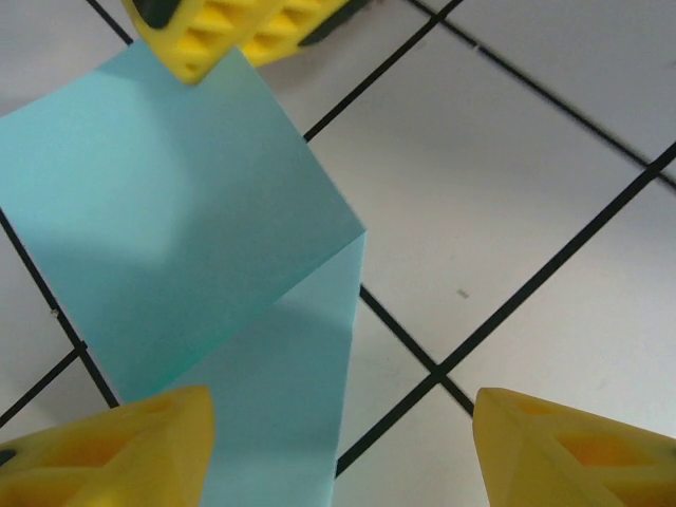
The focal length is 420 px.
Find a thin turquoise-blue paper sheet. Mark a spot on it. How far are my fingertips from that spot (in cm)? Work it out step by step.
Where the fingertips would meet: pixel (342, 408), depth: about 9.4 cm
Thin turquoise-blue paper sheet: pixel (184, 224), depth: about 11.2 cm
Forward = object depth - fingertip depth = 11.2 - 9.4 = 1.8 cm
Right of the fingertips: about -4.2 cm
Down from the fingertips: about -4.3 cm
Total distance = sqrt(forward^2 + right^2 + down^2) = sqrt(1.8^2 + (-4.2)^2 + (-4.3)^2) = 6.3 cm
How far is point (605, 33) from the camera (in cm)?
15.5
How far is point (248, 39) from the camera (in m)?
0.107
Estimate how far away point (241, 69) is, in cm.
11.0
